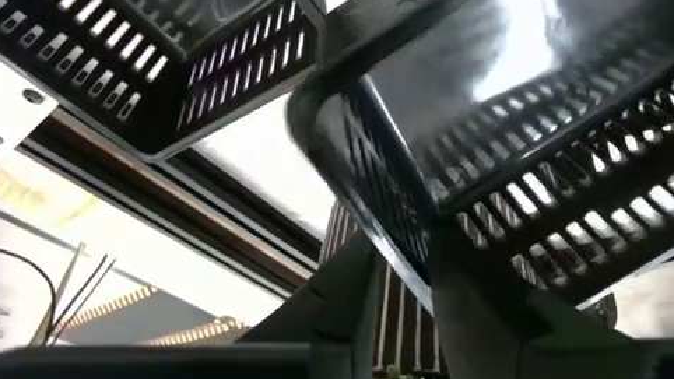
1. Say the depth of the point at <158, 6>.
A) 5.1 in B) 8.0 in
B
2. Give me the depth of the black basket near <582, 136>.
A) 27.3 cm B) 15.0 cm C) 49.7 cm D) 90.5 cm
B
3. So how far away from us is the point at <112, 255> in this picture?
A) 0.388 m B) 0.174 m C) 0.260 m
A
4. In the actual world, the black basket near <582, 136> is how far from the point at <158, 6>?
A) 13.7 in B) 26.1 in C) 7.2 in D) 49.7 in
C
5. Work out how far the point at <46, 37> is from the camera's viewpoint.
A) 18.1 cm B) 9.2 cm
A
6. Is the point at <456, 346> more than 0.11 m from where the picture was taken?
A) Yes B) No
B
